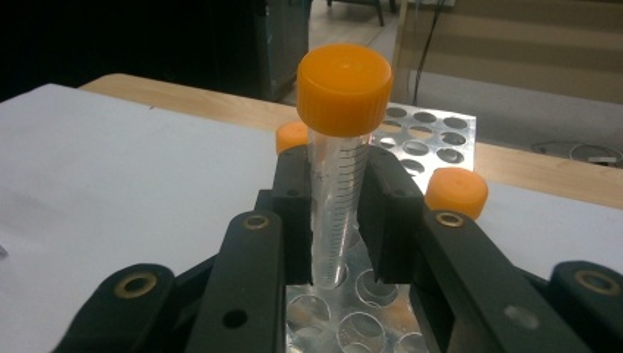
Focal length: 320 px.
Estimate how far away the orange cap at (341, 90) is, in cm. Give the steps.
Physical size ≈ 1.8 cm
Edges: (297, 90), (390, 90)
Size in the image = 390 − 297 = 93 px
Distance from the camera = focal length × physical size ÷ size in the image = 320 × 1.8 ÷ 93 = 6.2 cm
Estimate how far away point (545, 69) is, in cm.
118.0
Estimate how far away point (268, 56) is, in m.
1.538
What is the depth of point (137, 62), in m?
1.202
